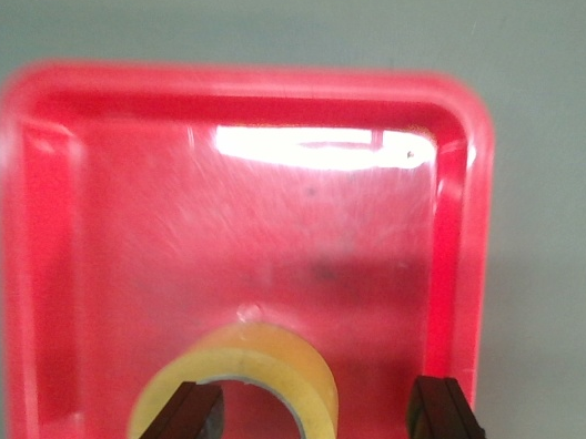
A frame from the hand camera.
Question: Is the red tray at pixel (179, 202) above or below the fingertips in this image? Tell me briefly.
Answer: The red tray at pixel (179, 202) appears above the fingertips in the image.

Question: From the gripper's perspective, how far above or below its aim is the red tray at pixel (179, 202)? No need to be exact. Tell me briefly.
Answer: A correction of 0.08 meters up.

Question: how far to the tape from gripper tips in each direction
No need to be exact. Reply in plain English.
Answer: 0.03 meters to the left, 0.01 meters up and 0.04 meters forward in the gripper frame.

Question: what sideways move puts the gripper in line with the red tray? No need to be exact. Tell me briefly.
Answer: It's 0.09 meters to the left.

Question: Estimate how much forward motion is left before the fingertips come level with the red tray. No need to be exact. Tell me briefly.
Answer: About 0.10 meters, forward only.

